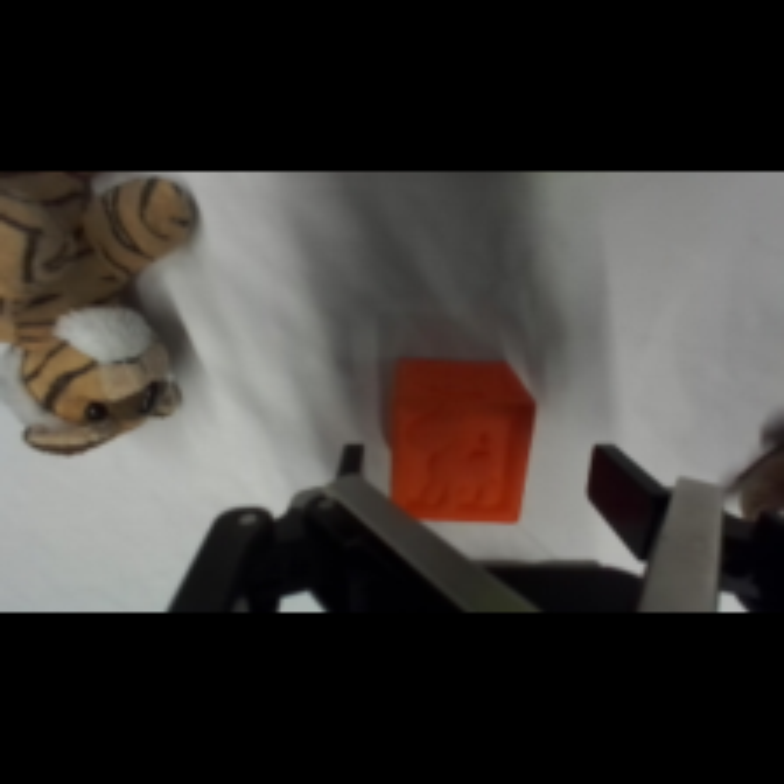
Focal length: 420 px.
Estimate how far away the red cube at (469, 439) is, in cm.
16.8
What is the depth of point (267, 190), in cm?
18.2
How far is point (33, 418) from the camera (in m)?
0.160
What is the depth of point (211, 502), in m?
0.240
